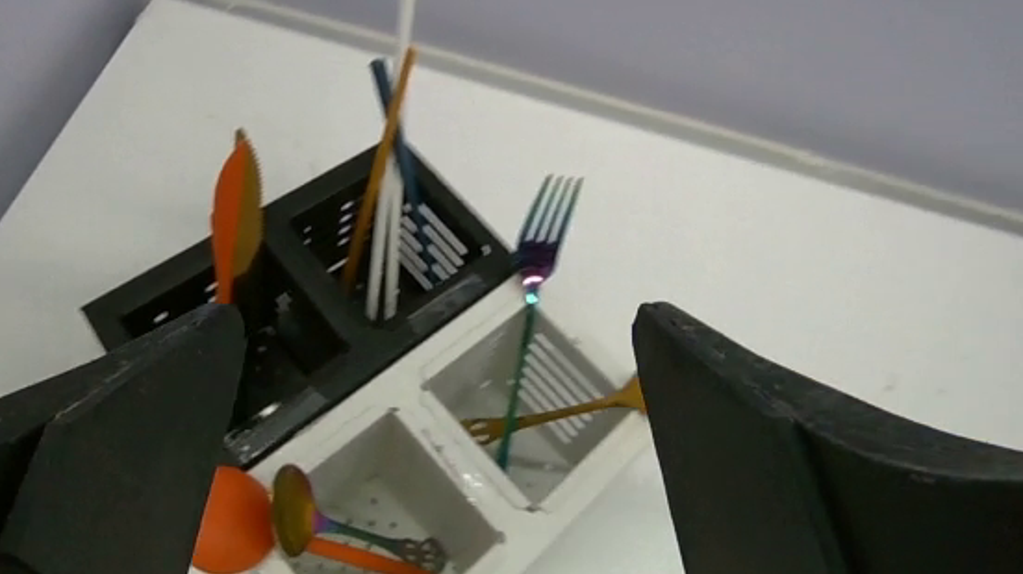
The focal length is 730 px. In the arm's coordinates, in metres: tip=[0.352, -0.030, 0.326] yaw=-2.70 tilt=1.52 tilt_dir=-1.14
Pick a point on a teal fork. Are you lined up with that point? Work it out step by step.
Teal fork: pixel (543, 230)
Going straight down, the gripper lands at: (357, 562)
Offset right in the image ≈ 0.076 m
Offset up in the image ≈ 0.145 m
Image right, in the arm's axes = (cos(yaw), sin(yaw)) = (cos(-2.70), sin(-2.70)) = (-0.904, -0.427)
Image up, in the arm's axes = (-sin(yaw), cos(yaw)) = (0.427, -0.904)
Move = offset right * image right + offset up * image up = 0.076 * (-0.904, -0.427) + 0.145 * (0.427, -0.904) = (-0.007, -0.164) m
Target = tip + move = (0.352, -0.030) + (-0.007, -0.164) = (0.345, -0.194) m
Length of the move = sqrt((-0.007)^2 + (-0.164)^2) = 0.164 m
Lined up (within 0.02 m)? 0.164 >= 0.02, so no
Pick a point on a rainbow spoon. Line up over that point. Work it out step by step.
Rainbow spoon: pixel (301, 521)
Going straight down, the gripper lands at: (357, 562)
Offset right in the image ≈ -0.026 m
Offset up in the image ≈ 0.003 m
Image right, in the arm's axes = (cos(yaw), sin(yaw)) = (cos(-2.70), sin(-2.70)) = (-0.904, -0.427)
Image up, in the arm's axes = (-sin(yaw), cos(yaw)) = (0.427, -0.904)
Move = offset right * image right + offset up * image up = -0.026 * (-0.904, -0.427) + 0.003 * (0.427, -0.904) = (0.025, 0.008) m
Target = tip + move = (0.352, -0.030) + (0.025, 0.008) = (0.377, -0.022) m
Length of the move = sqrt(0.025^2 + 0.008^2) = 0.026 m
Lined up before the move (within 0.02 m)? 0.026 >= 0.02, so no
